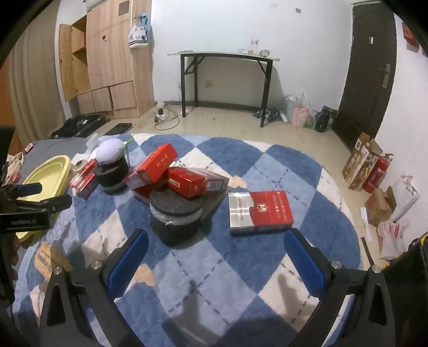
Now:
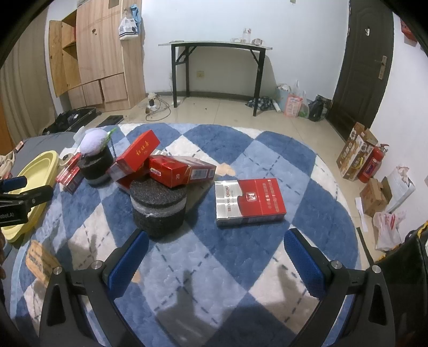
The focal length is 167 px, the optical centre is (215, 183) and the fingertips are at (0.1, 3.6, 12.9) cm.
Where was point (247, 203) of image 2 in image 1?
[258, 214]
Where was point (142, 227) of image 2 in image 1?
[159, 234]
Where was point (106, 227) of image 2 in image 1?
[121, 232]
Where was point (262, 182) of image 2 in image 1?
[271, 194]
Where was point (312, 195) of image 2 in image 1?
[318, 206]
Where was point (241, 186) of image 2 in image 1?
[253, 198]
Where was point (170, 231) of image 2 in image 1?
[186, 238]
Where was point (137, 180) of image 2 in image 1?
[156, 190]
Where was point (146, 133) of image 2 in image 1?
[166, 146]
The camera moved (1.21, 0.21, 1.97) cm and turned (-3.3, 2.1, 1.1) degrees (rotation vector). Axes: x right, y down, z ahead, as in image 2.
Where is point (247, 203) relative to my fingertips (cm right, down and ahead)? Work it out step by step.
Same point in image 1: (258, 214)
Lens distortion: small
Without the rotation = (258, 214) rotated by (3.3, -2.1, -1.1) degrees = (252, 203)
Parallax in x = 252 - 247 = 5 px, too small to triangulate
Depth ≈ 23.2 cm
Right of the camera = (x - centre x) * depth / focal length = (247 - 215) * 23.2 / 167 = 4.4 cm
Down from the camera = (y - centre y) * depth / focal length = (203 - 183) * 23.2 / 167 = 2.8 cm
Offset = (right, down, depth) - fingertips = (4.4, 2.8, 23.2) - (0.1, 3.6, 12.9) = (4.3, -0.8, 10.3) cm
Between the fingers? no
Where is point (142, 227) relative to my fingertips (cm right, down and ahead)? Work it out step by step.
Same point in image 1: (159, 234)
Lens distortion: too large to triangulate
Depth ≈ 20.5 cm
Right of the camera ≈ -9.8 cm
Down from the camera ≈ 6.0 cm
Offset = (right, down, depth) - fingertips = (-9.8, 6.0, 20.5) - (0.1, 3.6, 12.9) = (-9.9, 2.4, 7.6) cm
Between the fingers? no
